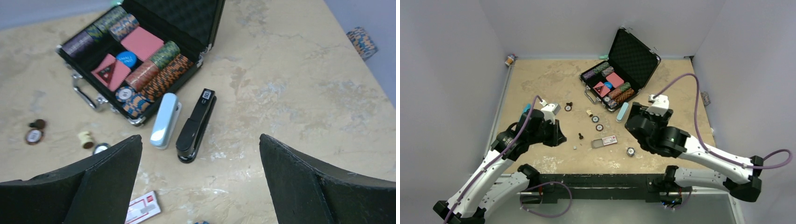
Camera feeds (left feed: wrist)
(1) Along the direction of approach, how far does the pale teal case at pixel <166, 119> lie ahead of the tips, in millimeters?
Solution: 169 mm.
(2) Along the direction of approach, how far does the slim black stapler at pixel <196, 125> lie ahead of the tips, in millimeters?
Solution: 151 mm.
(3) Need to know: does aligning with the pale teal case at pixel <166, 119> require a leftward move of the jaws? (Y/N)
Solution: Y.
